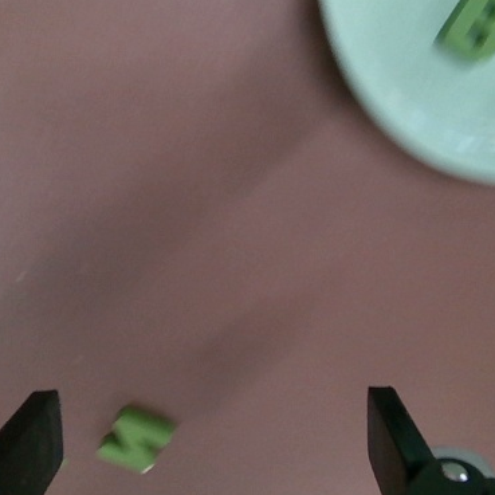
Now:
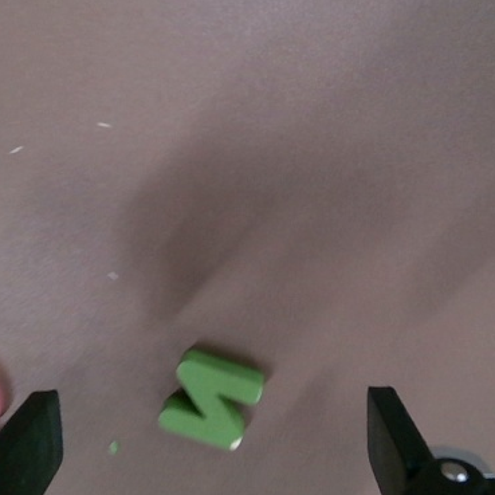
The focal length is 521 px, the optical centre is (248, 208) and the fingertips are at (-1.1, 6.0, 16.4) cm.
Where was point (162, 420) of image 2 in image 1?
[99, 452]
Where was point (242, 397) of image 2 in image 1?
[156, 441]
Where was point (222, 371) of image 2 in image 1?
[146, 423]
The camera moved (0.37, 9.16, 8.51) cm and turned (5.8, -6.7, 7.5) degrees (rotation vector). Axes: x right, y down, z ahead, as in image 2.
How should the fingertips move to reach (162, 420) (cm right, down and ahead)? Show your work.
Match in image 1: (99, 452)
Lens distortion: small
Without the rotation = (99, 452) rotated by (-5.8, 6.7, -7.5) degrees = (194, 527)
Parallax in y = 527 - 420 = 107 px
Pixels from centre = 527 - 208 = 319 px
Depth = (focal length * move down - pixels from centre * move ahead) / parallax = (521 * 9.16 - 319 * 8.51) / 107 = (4772.36 - 2714.69) / 107 = 2057.67 / 107 = 19.2 cm
Right of the camera = (x - centre x) * depth / focal length = (162 - 248) * 19.2 / 521 = -3.2 cm
Down from the camera = (y - centre y) * depth / focal length = (420 - 208) * 19.2 / 521 = 7.8 cm
From the fingertips = (right, down, depth) - fingertips = (-3.2, 7.8, 19.2) - (-1.1, 6.0, 16.4) = (-2.1, 1.8, 2.8) cm
Between the fingers? no
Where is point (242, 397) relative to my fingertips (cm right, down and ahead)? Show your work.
Match in image 1: (156, 441)
Lens distortion: small
Without the rotation = (156, 441) rotated by (-5.8, 6.7, -7.5) degrees = (250, 511)
Parallax in y = 511 - 397 = 114 px
Pixels from centre = 511 - 208 = 303 px
Depth = (focal length * move down - pixels from centre * move ahead) / parallax = (521 * 9.16 - 303 * 8.51) / 114 = (4772.36 - 2578.53) / 114 = 2193.83 / 114 = 19.2 cm
Right of the camera = (x - centre x) * depth / focal length = (242 - 248) * 19.2 / 521 = -0.2 cm
Down from the camera = (y - centre y) * depth / focal length = (397 - 208) * 19.2 / 521 = 7.0 cm
From the fingertips = (right, down, depth) - fingertips = (-0.2, 7.0, 19.2) - (-1.1, 6.0, 16.4) = (0.9, 1.0, 2.8) cm
Between the fingers? no
